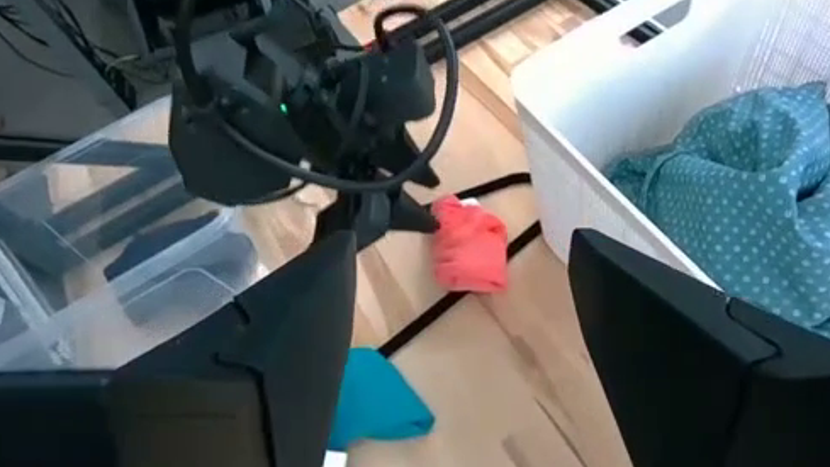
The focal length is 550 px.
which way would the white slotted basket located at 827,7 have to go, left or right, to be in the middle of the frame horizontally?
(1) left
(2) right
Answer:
(1)
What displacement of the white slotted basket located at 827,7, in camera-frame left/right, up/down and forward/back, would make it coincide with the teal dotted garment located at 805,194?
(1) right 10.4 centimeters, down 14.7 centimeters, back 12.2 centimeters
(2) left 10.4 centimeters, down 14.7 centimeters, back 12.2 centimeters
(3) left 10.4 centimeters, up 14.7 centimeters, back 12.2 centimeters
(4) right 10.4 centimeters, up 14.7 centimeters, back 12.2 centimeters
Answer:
(2)
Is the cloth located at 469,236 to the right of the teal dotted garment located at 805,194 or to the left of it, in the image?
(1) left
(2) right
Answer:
(1)
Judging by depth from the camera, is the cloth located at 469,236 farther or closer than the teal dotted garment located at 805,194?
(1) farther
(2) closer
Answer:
(1)
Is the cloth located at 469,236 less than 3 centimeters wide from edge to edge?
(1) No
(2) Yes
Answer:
(1)
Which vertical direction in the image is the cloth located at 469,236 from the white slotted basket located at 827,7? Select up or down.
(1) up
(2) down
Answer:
(2)
